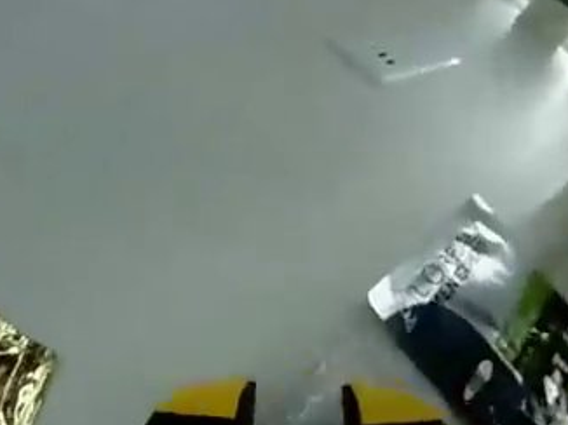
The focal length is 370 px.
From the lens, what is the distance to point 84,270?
0.127 meters

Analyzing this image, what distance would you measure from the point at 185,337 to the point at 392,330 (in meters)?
0.084

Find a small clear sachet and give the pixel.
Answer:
[316,418]

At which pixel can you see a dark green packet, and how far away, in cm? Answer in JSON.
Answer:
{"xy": [502, 345], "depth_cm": 15.2}

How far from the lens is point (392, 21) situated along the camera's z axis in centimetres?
34.8

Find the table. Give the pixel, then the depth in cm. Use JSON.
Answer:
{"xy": [108, 110], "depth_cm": 17.4}

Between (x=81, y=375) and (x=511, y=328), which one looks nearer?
(x=81, y=375)

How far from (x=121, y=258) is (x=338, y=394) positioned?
0.099 m

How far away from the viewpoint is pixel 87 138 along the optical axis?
0.161 meters

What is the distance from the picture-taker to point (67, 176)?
0.482 ft

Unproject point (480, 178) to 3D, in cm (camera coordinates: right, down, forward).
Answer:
(13.3, -2.3, 22.6)

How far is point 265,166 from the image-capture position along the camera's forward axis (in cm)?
18.0

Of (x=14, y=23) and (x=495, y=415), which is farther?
(x=14, y=23)

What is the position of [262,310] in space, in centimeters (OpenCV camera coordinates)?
(-0.9, 3.8, 13.8)

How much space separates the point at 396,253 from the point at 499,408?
3.65 inches

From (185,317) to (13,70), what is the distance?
191mm

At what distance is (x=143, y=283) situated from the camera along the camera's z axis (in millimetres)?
132

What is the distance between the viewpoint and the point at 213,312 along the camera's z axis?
0.133 metres

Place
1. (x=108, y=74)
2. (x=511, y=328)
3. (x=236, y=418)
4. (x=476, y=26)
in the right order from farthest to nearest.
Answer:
(x=476, y=26)
(x=108, y=74)
(x=511, y=328)
(x=236, y=418)

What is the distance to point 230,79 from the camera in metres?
0.212
